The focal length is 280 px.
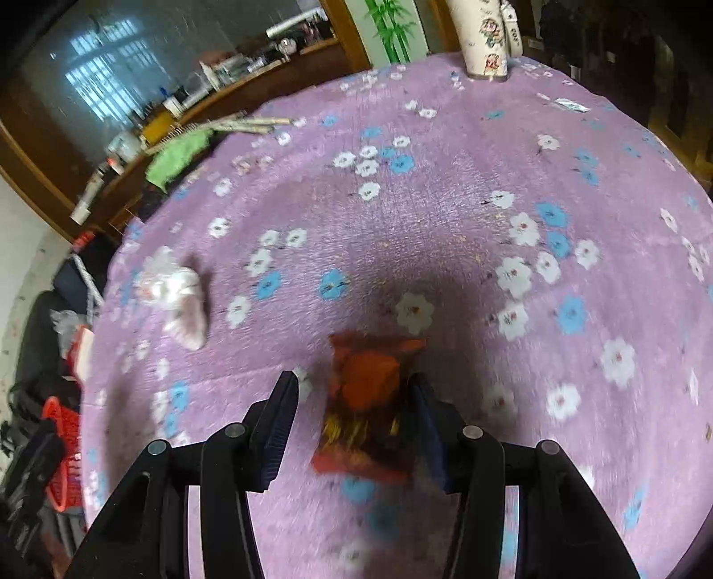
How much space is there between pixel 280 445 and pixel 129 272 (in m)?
0.41

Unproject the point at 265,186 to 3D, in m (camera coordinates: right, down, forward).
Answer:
(-0.093, -0.131, 0.267)

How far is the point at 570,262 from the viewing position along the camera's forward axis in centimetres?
12.9

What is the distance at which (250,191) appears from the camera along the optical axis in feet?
0.89

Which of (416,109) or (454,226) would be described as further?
(416,109)

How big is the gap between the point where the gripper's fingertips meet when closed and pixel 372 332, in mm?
37

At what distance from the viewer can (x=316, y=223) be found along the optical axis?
213mm

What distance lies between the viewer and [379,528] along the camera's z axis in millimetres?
103

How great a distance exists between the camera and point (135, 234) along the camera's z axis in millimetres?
363

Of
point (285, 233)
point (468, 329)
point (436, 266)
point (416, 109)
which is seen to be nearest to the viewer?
point (468, 329)

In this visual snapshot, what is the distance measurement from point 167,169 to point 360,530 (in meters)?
0.56

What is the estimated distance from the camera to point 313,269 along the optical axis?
0.630 feet

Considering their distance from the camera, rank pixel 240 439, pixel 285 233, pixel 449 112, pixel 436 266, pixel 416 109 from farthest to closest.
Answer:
pixel 416 109 → pixel 449 112 → pixel 285 233 → pixel 436 266 → pixel 240 439

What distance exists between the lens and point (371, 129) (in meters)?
0.26

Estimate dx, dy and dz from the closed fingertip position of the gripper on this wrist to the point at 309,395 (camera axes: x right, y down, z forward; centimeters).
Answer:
(-2.5, 1.4, 2.0)

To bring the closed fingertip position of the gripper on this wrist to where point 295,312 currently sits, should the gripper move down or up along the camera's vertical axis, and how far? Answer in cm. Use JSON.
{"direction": "up", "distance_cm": 3.3}

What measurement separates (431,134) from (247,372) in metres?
0.27

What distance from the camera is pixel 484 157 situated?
19.1 cm

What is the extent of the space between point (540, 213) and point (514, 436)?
14.6cm

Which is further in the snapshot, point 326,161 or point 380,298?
point 326,161

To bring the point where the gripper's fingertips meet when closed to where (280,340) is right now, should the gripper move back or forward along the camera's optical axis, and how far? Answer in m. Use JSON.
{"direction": "forward", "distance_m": 0.045}

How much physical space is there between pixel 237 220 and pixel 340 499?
259 mm

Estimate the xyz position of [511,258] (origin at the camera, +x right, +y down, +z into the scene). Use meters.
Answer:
(0.098, -0.030, 0.145)

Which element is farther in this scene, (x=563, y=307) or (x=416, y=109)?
(x=416, y=109)

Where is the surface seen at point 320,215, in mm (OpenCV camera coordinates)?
(-26, -76, 216)

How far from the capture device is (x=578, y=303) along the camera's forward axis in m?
0.12

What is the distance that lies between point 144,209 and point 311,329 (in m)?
0.45
